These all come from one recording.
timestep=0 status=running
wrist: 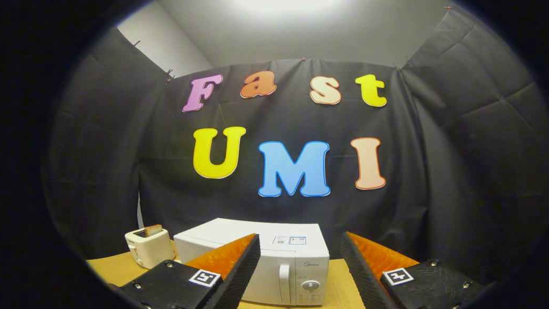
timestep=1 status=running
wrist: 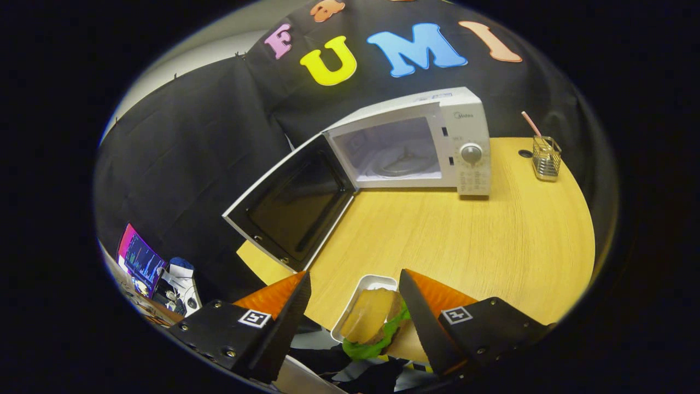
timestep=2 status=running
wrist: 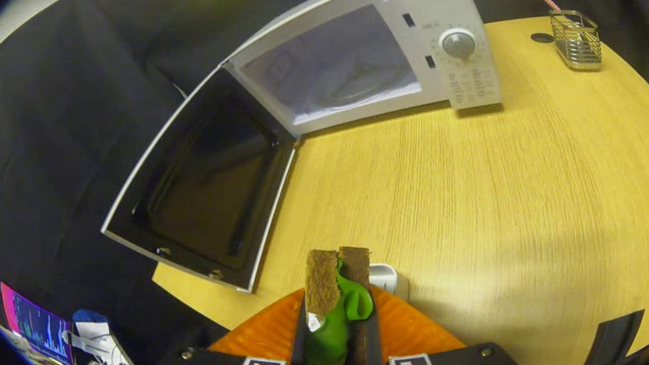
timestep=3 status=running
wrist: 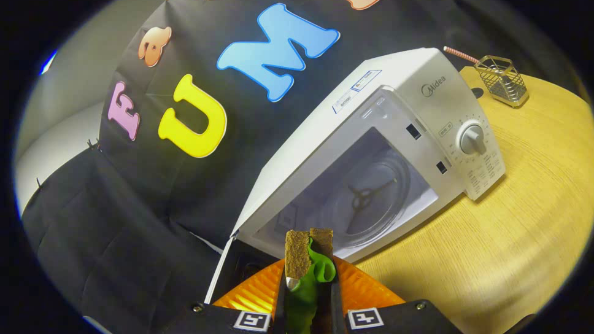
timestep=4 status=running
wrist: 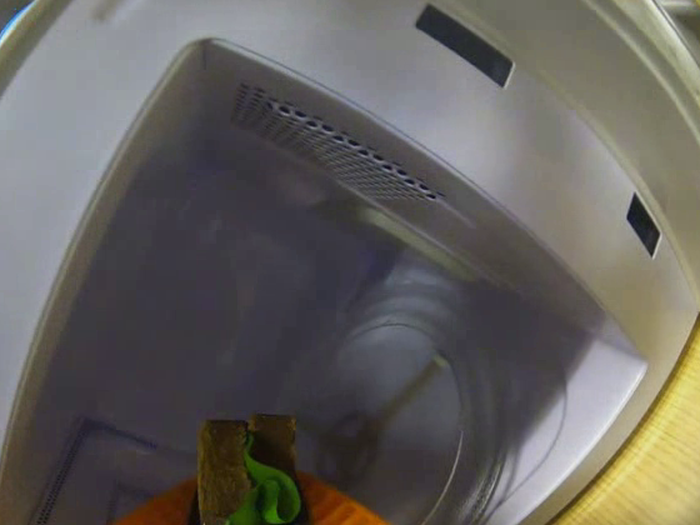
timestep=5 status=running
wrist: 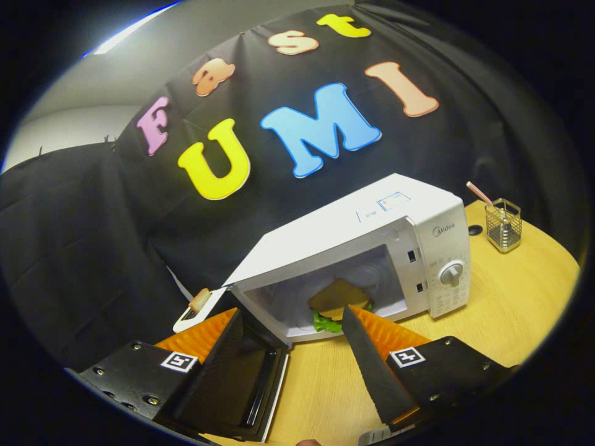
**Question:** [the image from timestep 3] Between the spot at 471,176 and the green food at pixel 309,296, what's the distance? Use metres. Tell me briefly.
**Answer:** Roughly 0.246 m in a straight line.

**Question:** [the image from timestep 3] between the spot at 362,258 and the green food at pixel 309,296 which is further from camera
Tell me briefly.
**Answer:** That would be the spot at 362,258.

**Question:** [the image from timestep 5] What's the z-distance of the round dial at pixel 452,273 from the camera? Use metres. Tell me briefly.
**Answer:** Roughly 0.212 m from the viewpoint.

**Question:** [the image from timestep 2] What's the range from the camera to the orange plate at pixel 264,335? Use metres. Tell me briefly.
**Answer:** That's 0.090 m.

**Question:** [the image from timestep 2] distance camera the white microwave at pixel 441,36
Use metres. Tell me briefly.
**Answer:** 0.245 m or so.

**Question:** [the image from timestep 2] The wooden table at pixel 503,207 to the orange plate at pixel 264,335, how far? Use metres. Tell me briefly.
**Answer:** About 0.276 m, straight-line.

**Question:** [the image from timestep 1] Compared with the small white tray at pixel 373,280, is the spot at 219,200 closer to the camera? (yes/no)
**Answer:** No.

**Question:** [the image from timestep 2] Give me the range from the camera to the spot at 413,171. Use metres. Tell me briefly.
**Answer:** It's 0.350 m away.

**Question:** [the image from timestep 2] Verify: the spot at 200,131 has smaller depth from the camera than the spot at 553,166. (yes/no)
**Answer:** No.

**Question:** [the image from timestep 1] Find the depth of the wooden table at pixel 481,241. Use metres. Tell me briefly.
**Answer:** That's 0.268 m.

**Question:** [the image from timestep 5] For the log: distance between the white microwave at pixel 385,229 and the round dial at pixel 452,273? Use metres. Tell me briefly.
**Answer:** Looks like 0.128 m.

